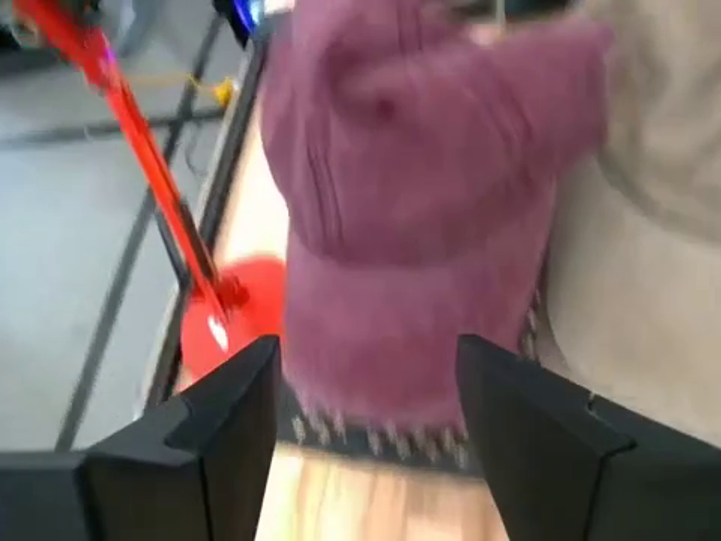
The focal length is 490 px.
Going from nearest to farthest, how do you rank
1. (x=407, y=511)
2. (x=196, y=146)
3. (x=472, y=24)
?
(x=407, y=511) → (x=472, y=24) → (x=196, y=146)

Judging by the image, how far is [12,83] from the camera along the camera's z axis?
2.663 meters

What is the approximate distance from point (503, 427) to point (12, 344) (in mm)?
2238

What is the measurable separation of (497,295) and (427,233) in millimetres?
50

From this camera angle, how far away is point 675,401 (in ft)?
0.654

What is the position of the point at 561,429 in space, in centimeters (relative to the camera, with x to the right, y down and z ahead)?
(2.8, 2.2, 6.9)

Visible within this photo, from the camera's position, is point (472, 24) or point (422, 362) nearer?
point (422, 362)

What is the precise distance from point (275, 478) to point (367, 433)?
0.186 m

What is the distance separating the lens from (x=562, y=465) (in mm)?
69

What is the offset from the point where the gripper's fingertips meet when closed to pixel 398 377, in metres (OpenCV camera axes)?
(0.015, 0.031, 0.125)

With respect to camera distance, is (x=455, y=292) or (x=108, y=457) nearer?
(x=108, y=457)

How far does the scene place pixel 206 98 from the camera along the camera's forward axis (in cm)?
210.2

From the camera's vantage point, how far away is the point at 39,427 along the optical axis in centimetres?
161.7

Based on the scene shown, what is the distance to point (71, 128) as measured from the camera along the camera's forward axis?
2.317 m

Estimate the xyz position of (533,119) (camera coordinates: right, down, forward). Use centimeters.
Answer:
(6.9, -6.0, 19.8)

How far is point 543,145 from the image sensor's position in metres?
0.204

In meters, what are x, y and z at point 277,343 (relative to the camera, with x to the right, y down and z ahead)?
(-0.018, 0.015, 0.102)

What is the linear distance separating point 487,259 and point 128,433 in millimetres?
194

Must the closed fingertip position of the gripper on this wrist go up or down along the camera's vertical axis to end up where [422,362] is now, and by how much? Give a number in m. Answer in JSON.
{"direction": "down", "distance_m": 0.024}

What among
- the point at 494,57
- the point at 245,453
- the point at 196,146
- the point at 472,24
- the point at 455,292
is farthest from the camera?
the point at 196,146

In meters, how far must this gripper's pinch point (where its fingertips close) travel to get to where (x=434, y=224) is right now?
0.118

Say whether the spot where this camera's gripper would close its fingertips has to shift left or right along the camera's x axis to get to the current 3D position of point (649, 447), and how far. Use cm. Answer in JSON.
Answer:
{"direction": "right", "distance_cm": 3.3}

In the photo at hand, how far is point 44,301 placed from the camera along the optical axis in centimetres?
186.9

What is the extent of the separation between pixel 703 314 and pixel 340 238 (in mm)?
150

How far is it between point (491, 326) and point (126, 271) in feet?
6.012

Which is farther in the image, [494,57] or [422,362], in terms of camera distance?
[422,362]

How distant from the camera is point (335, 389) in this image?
9.45 inches
